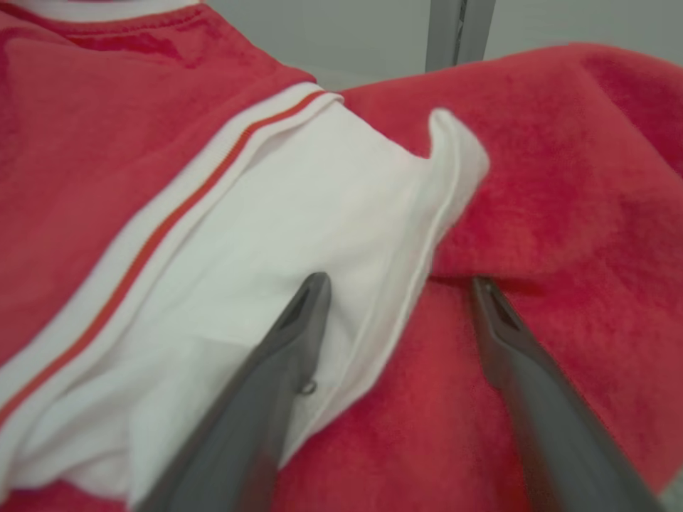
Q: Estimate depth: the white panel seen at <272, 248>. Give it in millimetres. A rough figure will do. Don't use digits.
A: one hundred eleven millimetres
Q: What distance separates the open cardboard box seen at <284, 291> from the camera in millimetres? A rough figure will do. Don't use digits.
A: can't see any open cardboard box
